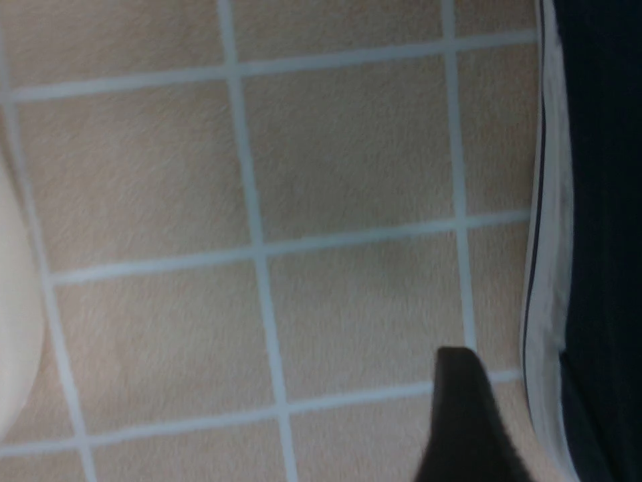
What is the true 3D distance from point [273, 356] to point [12, 454]?
[a] 65 millimeters [b] 120 millimeters
Answer: [a] 65 millimeters
How far does the camera sit from point [473, 20]?
[a] 130 millimeters [b] 972 millimeters [c] 497 millimeters [d] 254 millimeters
Answer: [a] 130 millimeters
How far does the camera sit from point [73, 319]?
[a] 347 millimeters [b] 220 millimeters [c] 140 millimeters
Answer: [c] 140 millimeters
Say the depth of point [12, 454].
[a] 145 millimeters [b] 273 millimeters
Answer: [a] 145 millimeters
how far away is point [523, 374] from the camera in this shot
[a] 145 millimeters [b] 98 millimeters
Answer: [a] 145 millimeters
Please verify whether the lens is less than 280 millimeters from point [501, 373].
[a] Yes [b] No
Answer: [a] Yes
